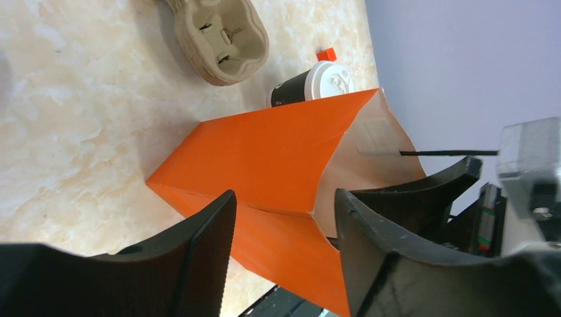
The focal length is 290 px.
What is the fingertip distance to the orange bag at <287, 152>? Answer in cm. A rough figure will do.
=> 6
